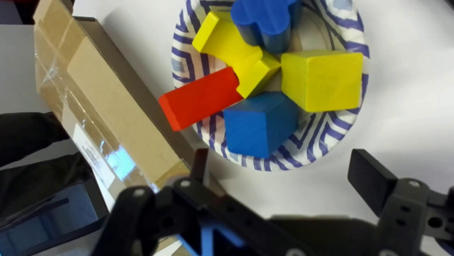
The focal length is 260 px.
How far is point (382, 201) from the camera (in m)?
0.128
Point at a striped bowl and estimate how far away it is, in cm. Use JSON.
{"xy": [305, 152], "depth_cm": 17.6}
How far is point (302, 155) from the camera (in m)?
0.178
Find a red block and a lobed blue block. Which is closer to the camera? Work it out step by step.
Red block: pixel (201, 98), depth ≈ 18.9 cm
Lobed blue block: pixel (264, 17), depth ≈ 14.6 cm
Compare the depths: 14.6 < 18.9
Closer: lobed blue block
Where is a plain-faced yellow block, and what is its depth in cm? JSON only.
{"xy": [330, 81], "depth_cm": 13.2}
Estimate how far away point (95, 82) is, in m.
0.237
